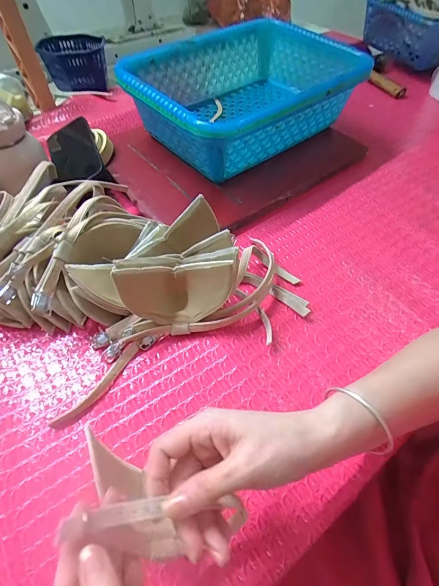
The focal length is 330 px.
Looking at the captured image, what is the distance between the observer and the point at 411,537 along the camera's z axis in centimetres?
32.5

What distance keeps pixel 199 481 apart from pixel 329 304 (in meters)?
0.27

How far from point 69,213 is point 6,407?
24.4cm

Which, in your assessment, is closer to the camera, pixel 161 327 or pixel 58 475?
pixel 58 475

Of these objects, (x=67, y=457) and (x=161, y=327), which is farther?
(x=161, y=327)

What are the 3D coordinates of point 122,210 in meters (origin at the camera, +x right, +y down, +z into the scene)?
(-0.130, -0.111, 0.443)

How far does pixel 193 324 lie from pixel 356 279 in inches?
8.65

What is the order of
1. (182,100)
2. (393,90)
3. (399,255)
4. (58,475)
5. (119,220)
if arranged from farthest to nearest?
(393,90), (182,100), (399,255), (119,220), (58,475)

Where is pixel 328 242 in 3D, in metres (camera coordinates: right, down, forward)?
(0.153, -0.071, 0.462)

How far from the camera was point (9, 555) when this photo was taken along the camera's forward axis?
0.841 ft

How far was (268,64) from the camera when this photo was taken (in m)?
0.69

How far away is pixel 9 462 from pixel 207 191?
400mm

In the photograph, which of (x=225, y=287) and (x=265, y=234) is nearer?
(x=225, y=287)

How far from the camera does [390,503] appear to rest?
347mm

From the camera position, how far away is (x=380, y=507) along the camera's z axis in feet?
1.14

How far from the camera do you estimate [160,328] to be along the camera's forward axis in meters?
0.36

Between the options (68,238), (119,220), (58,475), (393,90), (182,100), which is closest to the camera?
(58,475)

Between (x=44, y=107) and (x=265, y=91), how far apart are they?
42.9 centimetres

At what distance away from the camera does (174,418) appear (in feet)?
1.05

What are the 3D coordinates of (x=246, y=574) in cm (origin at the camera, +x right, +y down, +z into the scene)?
(2.1, 21.4, 25.1)

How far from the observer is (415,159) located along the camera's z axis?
22.55 inches

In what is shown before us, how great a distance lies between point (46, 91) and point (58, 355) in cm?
49.9

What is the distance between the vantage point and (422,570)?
0.31 m
